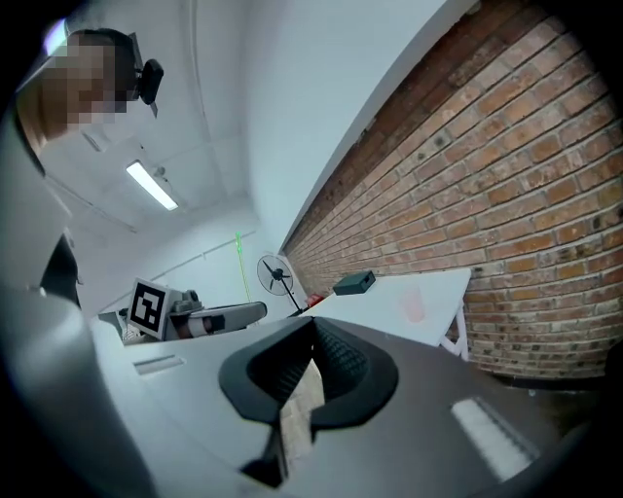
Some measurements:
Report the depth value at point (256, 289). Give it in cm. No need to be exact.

Around 285 centimetres

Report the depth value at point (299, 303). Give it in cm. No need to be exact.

Around 296 centimetres

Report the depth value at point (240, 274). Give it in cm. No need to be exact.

Around 283 centimetres

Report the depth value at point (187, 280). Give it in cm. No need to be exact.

Around 246 centimetres

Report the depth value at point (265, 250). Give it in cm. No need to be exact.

Around 307 centimetres

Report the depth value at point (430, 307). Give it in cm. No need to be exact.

Around 37 centimetres

